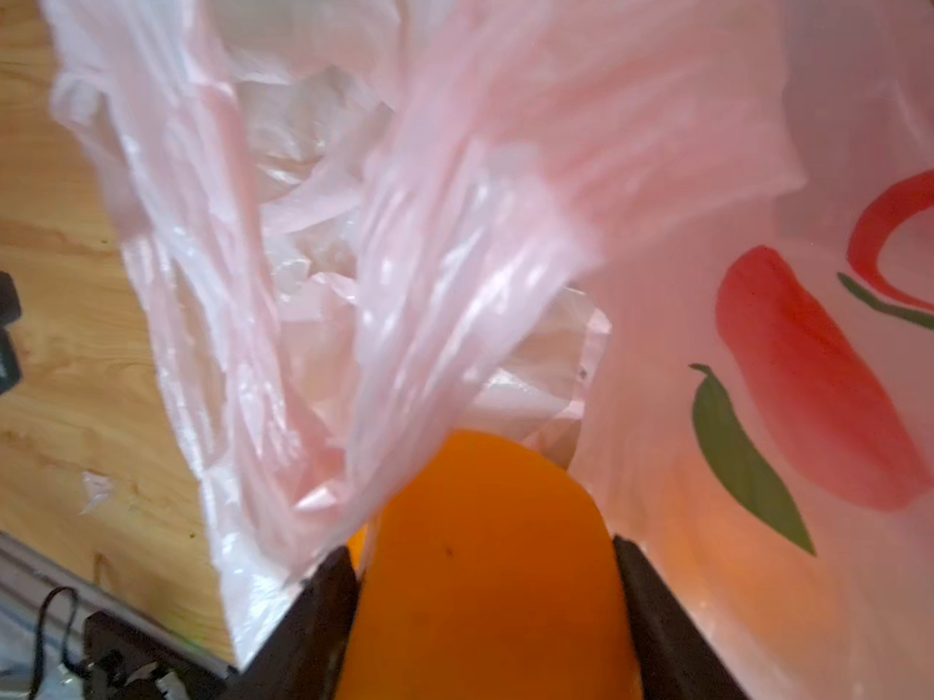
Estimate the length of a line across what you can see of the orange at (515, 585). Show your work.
Actual size ≈ 4.2 cm
Endpoints: (363, 585), (621, 585)
Size in pixels = 621 − 363 = 258 px
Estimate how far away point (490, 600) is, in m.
0.07
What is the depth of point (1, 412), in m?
0.44
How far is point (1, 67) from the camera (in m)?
0.42
